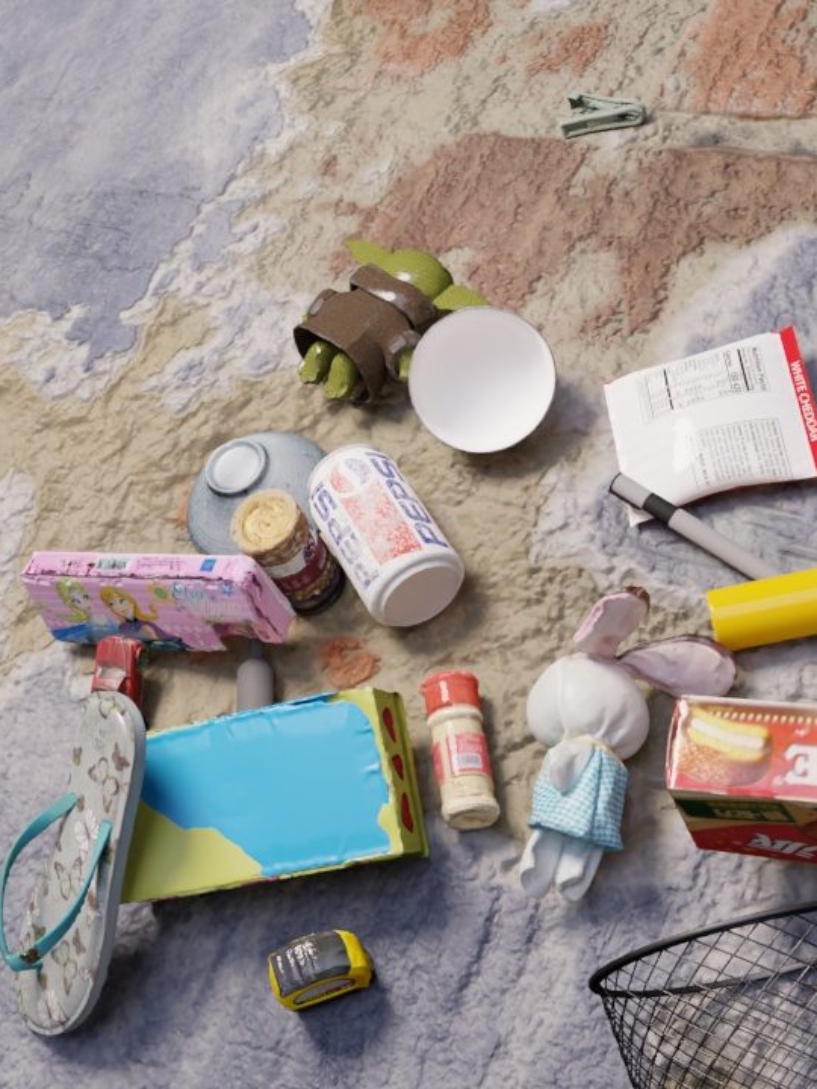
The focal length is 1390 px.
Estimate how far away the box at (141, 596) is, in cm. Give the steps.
Opposite edges: (29, 597), (289, 603)
Physical size: about 20.4 cm
Size in the image = sqrt((289 - 29)^2 + (603 - 597)^2) = 260 px
Distance = focal length * physical size / size in the image = 1390 * 20.4 / 260 = 109.1 cm
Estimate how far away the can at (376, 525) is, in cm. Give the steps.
Opposite edges: (327, 454), (435, 616)
Physical size: about 14.9 cm
Size in the image = sqrt((435 - 327)^2 + (616 - 454)^2) = 195 px
Distance = focal length * physical size / size in the image = 1390 * 14.9 / 195 = 106.2 cm
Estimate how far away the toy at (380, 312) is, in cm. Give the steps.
Opposite edges: (437, 260), (327, 398)
Physical size: about 14.9 cm
Size in the image = sqrt((437 - 327)^2 + (398 - 260)^2) = 176 px
Distance = focal length * physical size / size in the image = 1390 * 14.9 / 176 = 117.7 cm
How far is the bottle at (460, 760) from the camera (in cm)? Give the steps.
Opposite edges: (445, 670), (474, 830)
Physical size: about 11.3 cm
Size in the image = sqrt((474 - 445)^2 + (830 - 670)^2) = 163 px
Distance = focal length * physical size / size in the image = 1390 * 11.3 / 163 = 96.4 cm
